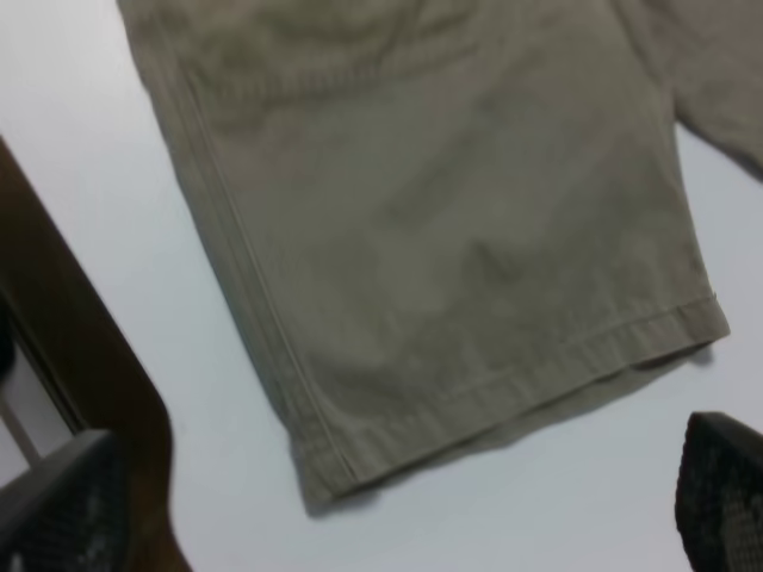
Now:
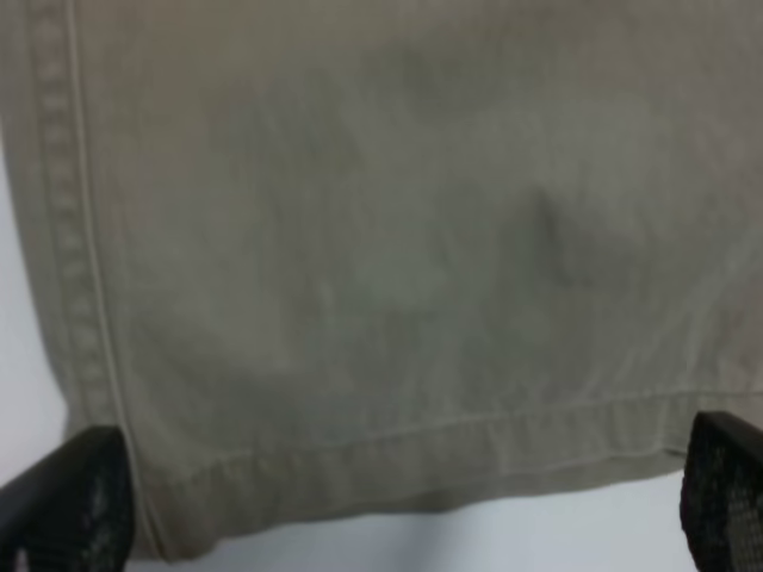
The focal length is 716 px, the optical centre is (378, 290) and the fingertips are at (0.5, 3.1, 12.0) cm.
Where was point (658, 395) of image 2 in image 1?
[603, 331]
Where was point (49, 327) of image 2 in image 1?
[271, 376]
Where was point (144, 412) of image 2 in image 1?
[325, 401]
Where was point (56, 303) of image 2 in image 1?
[271, 361]
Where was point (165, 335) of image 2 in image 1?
[322, 358]
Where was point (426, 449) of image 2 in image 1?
[479, 399]
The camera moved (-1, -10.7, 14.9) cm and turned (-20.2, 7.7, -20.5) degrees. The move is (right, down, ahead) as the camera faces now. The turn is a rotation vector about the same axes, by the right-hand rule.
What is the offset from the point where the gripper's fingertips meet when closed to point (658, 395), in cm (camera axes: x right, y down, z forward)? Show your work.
Same point in image 1: (603, 331)
Lens distortion: small
Corrected for the turn = (603, 331) rotated by (20.2, -7.7, 20.5) degrees = (523, 141)
Disparity in y = 141 - 395 = -254 px
Pixels from centre = 141 - 290 = -149 px
Depth = (focal length × move down - pixels from centre × move ahead) / disparity = (716 × (-10.7) - (-149) × 14.9) / (-254) = (-7661.2 - (-2220.1)) / (-254) = -5441.1 / (-254) = 21.4 cm
Right of the camera = (x - centre x) × depth / focal length = (658 - 378) × 21.4 / 716 = 8.4 cm
Down from the camera = (y - centre y) × depth / focal length = (395 - 290) × 21.4 / 716 = 3.1 cm
Offset = (right, down, depth) - fingertips = (8.4, 3.1, 21.4) - (0.5, 3.1, 12.0) = (7.9, 0.0, 9.4) cm
If I closed now, would that point be between the fingertips? no
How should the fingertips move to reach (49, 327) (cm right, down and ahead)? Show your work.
Same point in image 1: (271, 376)
Lens distortion: small
Corrected for the turn = (271, 376) rotated by (20.2, -7.7, 20.5) degrees = (188, 59)
Disparity in y = 59 - 327 = -268 px
Pixels from centre = 59 - 290 = -231 px
Depth = (focal length × move down - pixels from centre × move ahead) / disparity = (716 × (-10.7) - (-231) × 14.9) / (-268) = (-7661.2 - (-3441.9)) / (-268) = -4219.3 / (-268) = 15.7 cm
Right of the camera = (x - centre x) × depth / focal length = (49 - 378) × 15.7 / 716 = -7.2 cm
Down from the camera = (y - centre y) × depth / focal length = (327 - 290) × 15.7 / 716 = 0.8 cm
Offset = (right, down, depth) - fingertips = (-7.2, 0.8, 15.7) - (0.5, 3.1, 12.0) = (-7.7, -2.3, 3.7) cm
If I closed now, would that point be between the fingertips? no
